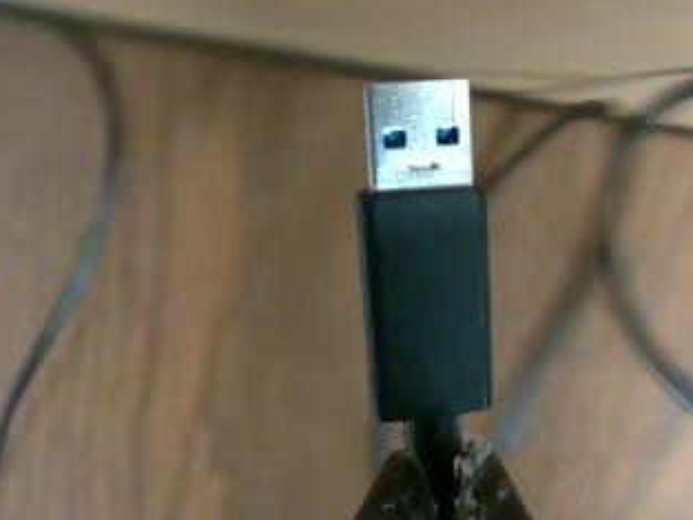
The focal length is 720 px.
At what distance from the camera does the point at [479, 78] appear? Round it. Tell me briefly.

About 26 cm from the camera.

If you measured straight from the point at [640, 498] to the point at [404, 118] with a ruler, what would you get? Round it. Tell me briefly.

It's about 22 cm.

Which has the larger depth value, the point at [404, 118] or the point at [640, 498]? Tell me briefly.

The farther one is the point at [640, 498].

Along the viewing direction, how far away is the point at [404, 479]? Round it. Tell me briefly.

The depth is 9 cm.

How far from the camera would you say the point at [335, 403] is? Round it. Tell me briefly.

Approximately 30 cm.

checking depth order, the point at [439, 96] or the point at [590, 516] nearer the camera? Tell me briefly.

Closer: the point at [439, 96]

What's the spatial distance between the point at [404, 479] and the point at [439, 96]? Round it. Tell me briefly.

Somewhere around 5 cm.

